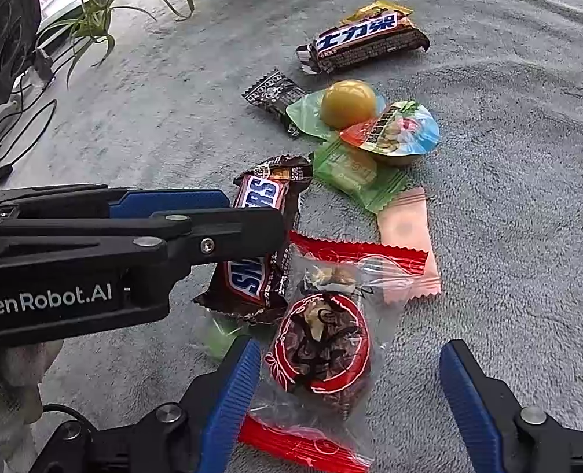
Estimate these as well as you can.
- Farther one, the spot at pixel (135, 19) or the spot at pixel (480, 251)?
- the spot at pixel (135, 19)
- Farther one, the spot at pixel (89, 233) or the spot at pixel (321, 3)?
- the spot at pixel (321, 3)
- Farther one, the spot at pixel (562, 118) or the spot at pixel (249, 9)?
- the spot at pixel (249, 9)
